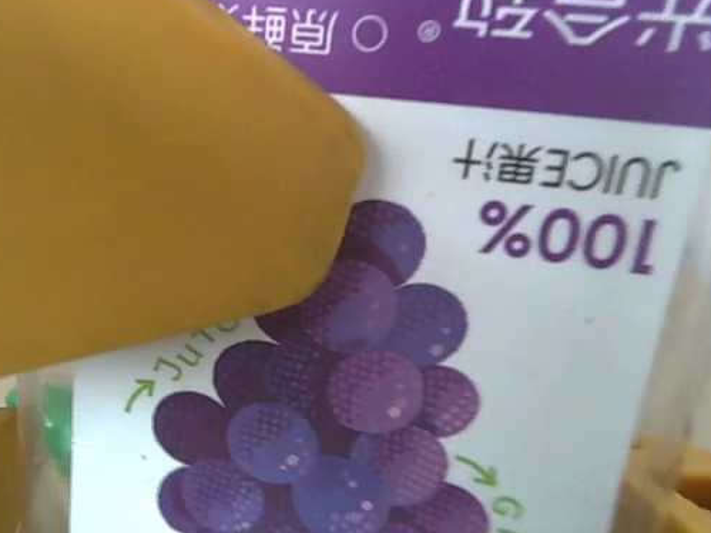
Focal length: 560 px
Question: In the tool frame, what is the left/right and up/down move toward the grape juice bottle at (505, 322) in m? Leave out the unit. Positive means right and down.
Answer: 0.024, -0.037

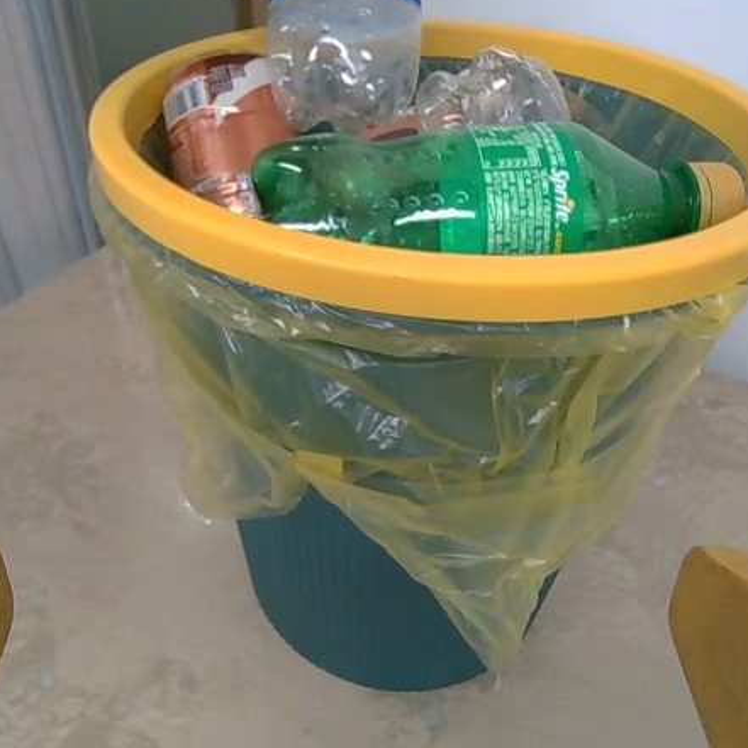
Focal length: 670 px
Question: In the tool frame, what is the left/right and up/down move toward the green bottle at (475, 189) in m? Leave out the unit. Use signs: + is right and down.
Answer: 0.039, -0.022

